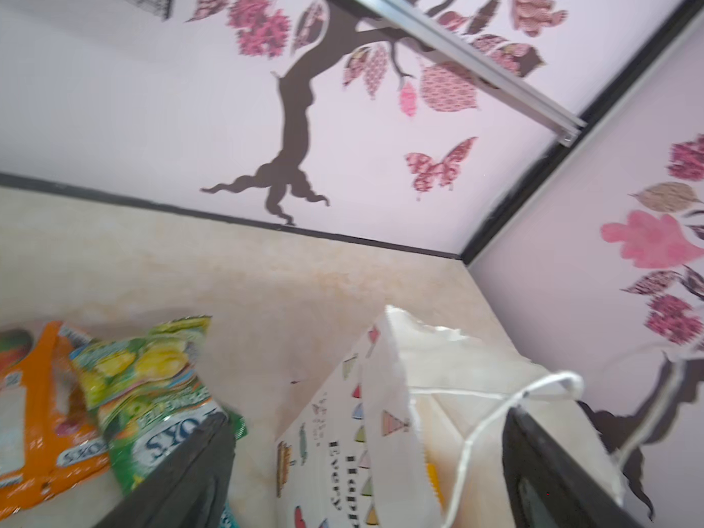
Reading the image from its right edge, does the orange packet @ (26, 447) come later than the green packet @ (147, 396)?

Yes

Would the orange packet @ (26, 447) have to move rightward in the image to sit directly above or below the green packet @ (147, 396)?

Yes

